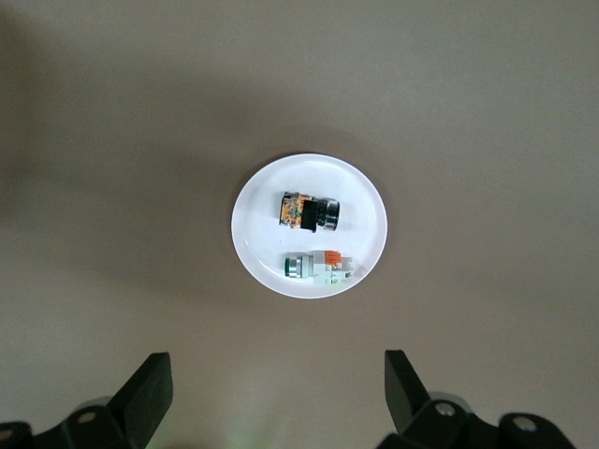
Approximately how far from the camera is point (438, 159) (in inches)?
16.24

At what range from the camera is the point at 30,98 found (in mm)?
400

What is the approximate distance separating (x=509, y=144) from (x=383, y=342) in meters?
0.299

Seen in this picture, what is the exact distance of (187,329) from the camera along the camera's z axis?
0.505 meters

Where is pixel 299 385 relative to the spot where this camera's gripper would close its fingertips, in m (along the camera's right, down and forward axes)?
(0.008, 0.178, 0.372)

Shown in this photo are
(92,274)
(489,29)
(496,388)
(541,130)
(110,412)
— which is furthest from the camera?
(496,388)

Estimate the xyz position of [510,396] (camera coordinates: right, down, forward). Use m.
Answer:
(0.310, 0.253, 0.533)

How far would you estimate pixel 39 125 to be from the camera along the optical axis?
1.347 ft

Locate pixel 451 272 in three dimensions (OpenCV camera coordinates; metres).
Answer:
(0.192, 0.060, 0.463)

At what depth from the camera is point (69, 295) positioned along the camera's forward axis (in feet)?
1.609

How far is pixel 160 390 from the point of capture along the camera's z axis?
0.139m

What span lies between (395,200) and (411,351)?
224 millimetres

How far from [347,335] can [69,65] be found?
46.7cm

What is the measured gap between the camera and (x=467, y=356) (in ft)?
1.671

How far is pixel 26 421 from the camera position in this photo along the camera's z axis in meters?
0.576

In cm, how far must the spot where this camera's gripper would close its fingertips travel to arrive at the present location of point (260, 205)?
28.5

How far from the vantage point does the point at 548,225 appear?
0.437 m

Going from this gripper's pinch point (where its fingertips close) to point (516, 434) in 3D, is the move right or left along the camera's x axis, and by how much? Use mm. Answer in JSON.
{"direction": "right", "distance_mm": 66}

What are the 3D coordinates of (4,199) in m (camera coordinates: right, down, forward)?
(-0.368, -0.033, 0.444)

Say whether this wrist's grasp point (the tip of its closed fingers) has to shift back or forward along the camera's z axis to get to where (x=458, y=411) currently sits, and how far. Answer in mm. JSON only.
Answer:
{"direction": "back", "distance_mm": 61}

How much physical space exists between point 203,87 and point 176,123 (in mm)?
52

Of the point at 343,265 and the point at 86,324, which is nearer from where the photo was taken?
the point at 343,265

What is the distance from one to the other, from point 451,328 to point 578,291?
16.7 centimetres

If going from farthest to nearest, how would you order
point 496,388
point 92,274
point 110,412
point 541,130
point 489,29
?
point 496,388, point 92,274, point 541,130, point 489,29, point 110,412

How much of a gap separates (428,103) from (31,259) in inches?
20.88

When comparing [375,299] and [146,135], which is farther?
[375,299]
